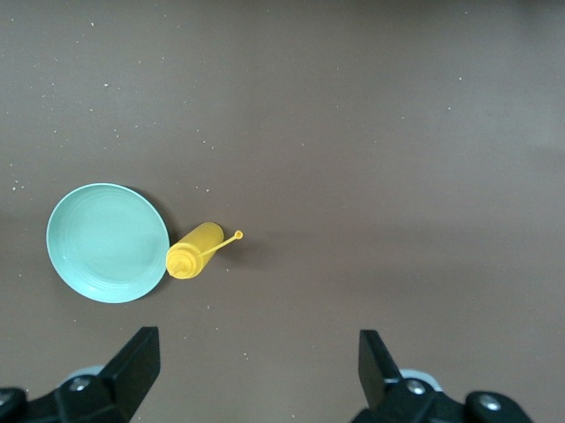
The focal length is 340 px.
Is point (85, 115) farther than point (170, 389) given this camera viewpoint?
No

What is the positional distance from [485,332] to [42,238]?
77.1 centimetres

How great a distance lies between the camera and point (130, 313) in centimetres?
59.0

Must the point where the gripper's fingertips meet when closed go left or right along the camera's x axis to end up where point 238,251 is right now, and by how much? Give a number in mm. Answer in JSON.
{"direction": "left", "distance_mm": 65}

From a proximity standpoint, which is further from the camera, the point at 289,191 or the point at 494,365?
the point at 494,365

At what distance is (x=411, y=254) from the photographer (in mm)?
562

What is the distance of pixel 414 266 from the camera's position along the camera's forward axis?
0.566 m

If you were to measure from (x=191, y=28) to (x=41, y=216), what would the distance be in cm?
39.0

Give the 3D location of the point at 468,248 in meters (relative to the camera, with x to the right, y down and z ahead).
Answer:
(0.302, 0.058, 0.559)

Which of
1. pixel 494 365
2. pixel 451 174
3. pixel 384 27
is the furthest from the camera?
pixel 494 365

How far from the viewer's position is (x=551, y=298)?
0.571 m

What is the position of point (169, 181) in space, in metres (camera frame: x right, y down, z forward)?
(-0.186, -0.051, 0.548)

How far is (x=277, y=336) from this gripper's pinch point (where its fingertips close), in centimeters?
45.4

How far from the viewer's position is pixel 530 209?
0.547m

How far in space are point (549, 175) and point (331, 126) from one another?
35.7 centimetres

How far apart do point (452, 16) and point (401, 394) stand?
57.1 centimetres

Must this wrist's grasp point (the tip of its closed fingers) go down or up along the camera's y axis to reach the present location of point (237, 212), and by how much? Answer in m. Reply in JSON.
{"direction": "up", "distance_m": 0.060}

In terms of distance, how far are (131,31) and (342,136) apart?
358mm

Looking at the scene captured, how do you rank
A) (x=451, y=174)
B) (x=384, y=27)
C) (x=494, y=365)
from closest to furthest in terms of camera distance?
(x=384, y=27)
(x=451, y=174)
(x=494, y=365)

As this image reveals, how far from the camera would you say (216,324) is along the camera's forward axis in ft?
1.935

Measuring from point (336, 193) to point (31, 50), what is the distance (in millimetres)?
519

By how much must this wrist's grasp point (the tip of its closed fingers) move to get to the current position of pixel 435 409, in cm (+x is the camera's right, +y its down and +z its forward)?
(5.4, -0.3, -6.7)

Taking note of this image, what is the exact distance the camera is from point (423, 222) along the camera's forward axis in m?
0.553

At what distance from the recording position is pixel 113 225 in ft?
1.826

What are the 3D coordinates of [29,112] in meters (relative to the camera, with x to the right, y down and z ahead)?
(-0.403, -0.159, 0.534)

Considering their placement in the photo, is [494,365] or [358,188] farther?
[494,365]

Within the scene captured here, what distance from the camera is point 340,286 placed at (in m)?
0.573
